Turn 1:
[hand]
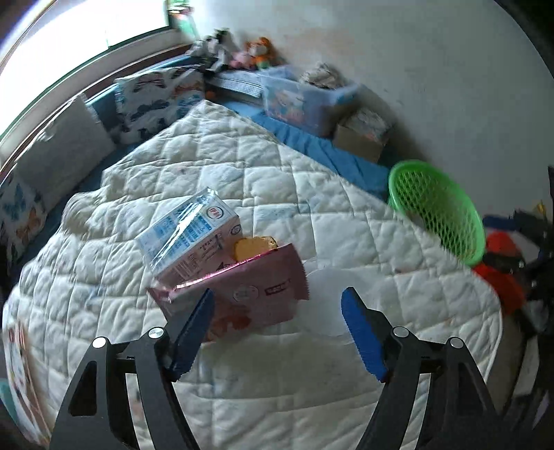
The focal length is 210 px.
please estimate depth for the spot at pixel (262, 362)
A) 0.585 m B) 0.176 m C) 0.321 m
B
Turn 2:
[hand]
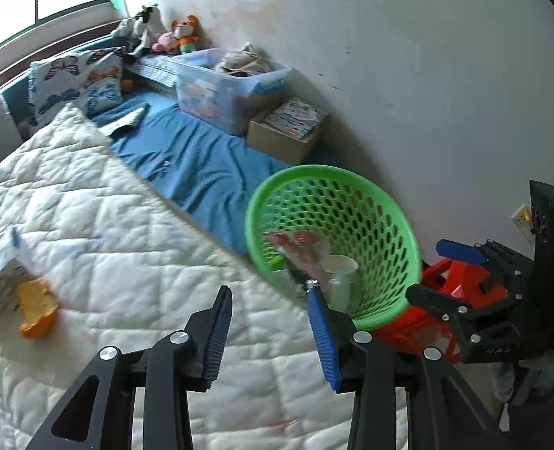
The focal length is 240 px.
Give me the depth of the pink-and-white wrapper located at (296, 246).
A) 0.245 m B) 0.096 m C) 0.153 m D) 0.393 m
D
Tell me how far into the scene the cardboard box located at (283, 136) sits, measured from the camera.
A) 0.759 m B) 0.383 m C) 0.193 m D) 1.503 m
A
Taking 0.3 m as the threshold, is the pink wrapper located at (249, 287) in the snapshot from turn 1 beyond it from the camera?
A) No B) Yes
A
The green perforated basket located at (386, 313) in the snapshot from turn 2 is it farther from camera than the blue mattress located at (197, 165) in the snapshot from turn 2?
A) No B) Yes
A
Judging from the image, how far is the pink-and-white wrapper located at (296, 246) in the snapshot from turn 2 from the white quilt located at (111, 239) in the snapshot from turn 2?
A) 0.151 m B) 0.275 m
B
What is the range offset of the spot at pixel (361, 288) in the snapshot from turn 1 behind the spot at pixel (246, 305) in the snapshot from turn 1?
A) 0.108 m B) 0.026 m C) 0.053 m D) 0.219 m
C
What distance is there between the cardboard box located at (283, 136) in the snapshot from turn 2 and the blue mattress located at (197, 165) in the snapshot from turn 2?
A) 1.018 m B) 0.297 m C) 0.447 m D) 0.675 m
B
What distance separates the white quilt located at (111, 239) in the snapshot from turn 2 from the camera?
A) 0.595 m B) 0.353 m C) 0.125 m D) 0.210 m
D
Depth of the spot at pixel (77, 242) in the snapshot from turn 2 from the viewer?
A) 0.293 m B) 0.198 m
B
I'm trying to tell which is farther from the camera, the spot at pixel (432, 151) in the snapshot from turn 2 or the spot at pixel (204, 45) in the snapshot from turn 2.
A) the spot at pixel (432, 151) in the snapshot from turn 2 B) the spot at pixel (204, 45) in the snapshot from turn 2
B
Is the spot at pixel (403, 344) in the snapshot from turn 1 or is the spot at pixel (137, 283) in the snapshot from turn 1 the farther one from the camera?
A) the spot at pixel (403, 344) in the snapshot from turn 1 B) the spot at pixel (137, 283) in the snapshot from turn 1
B
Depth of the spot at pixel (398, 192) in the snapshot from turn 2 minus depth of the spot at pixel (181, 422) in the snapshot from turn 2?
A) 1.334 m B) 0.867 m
B
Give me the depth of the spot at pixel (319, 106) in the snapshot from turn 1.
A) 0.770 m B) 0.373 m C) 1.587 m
A
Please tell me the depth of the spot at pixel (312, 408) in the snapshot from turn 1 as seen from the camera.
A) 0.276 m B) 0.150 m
B
